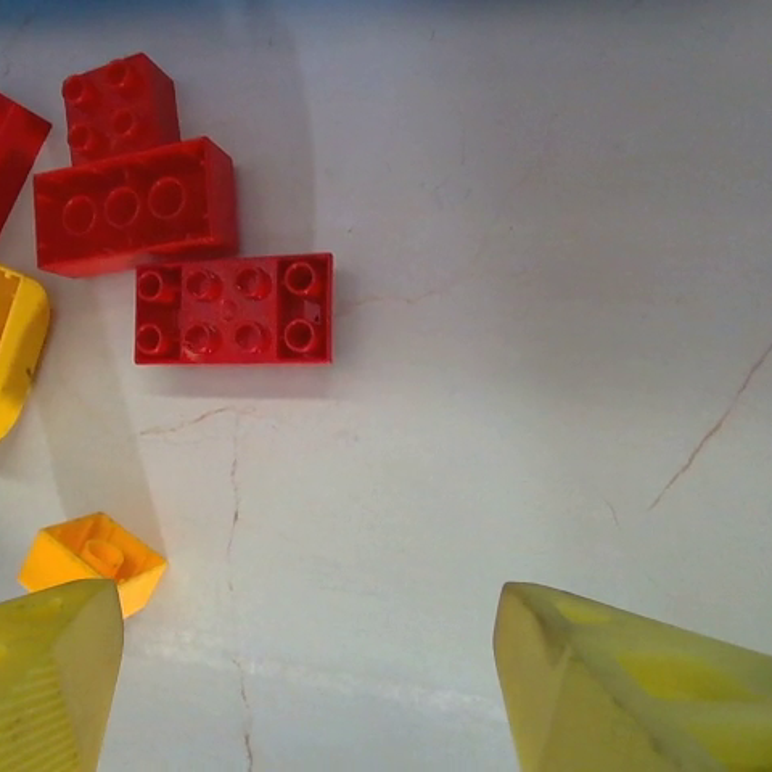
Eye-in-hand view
Prompt: If you convert top-origin pixel y to y-up coordinates using y' = height - y, which has the smaller y', the red two-by-four brick at (234, 309) or the small orange brick at (87, 547)?
Response: The small orange brick.

Prompt: Scanning this photo from top to bottom, which of the red two-by-four brick at (234, 309) or the small orange brick at (87, 547) do you reach last?
Response: The small orange brick.

Prompt: Which half of the picture would contain the small orange brick at (87, 547), right or left, after a flip that keeps the left and right edges where they are?
Response: Left.

